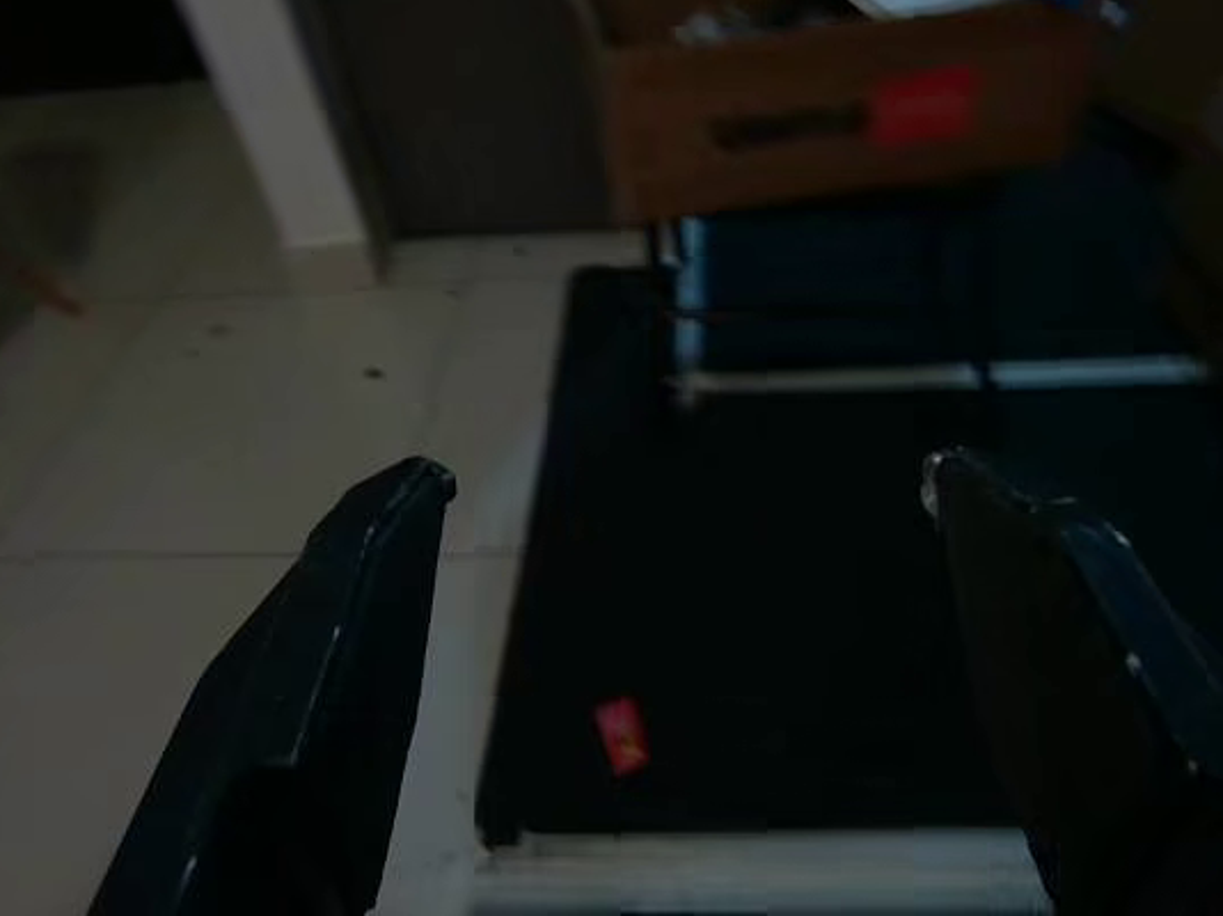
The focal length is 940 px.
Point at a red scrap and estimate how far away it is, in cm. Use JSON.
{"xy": [624, 731], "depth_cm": 92.1}
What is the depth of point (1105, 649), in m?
0.073
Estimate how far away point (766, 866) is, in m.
0.818
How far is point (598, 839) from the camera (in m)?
0.851
